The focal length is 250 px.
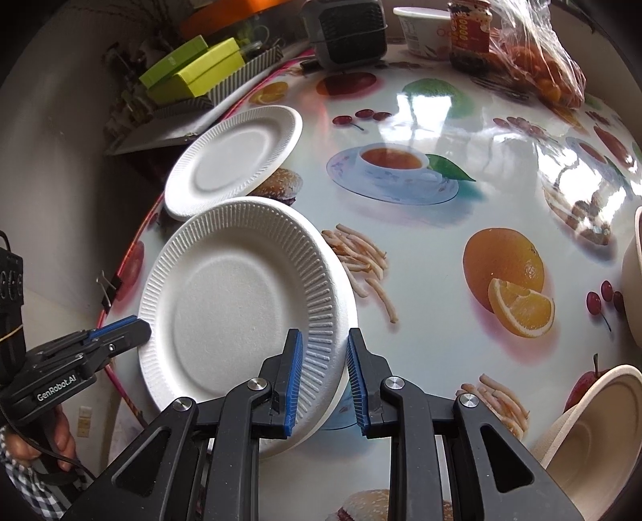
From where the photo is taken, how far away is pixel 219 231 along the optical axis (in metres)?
0.167

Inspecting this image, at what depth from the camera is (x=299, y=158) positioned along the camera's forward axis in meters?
0.213

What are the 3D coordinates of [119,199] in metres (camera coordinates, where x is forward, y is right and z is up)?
(0.736, -0.828, 0.302)

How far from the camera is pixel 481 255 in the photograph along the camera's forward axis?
136mm

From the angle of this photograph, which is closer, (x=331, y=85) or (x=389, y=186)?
(x=389, y=186)

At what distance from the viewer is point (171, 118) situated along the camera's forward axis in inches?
16.97

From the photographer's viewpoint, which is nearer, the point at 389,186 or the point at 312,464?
the point at 312,464

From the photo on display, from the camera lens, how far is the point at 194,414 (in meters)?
0.064

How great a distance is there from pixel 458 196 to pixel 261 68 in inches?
19.37

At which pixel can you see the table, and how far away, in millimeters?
[421,209], 160 millimeters

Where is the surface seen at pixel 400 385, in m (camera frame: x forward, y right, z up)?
(0.076, 0.028, -0.039)

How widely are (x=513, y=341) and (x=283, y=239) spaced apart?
0.154 metres

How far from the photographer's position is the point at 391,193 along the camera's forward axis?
172 mm

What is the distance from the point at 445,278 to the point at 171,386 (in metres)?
0.207

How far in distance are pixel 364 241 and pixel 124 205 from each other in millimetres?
1074

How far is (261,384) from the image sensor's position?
0.079 m

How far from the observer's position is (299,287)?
13.6cm

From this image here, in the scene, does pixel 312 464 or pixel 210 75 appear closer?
pixel 312 464
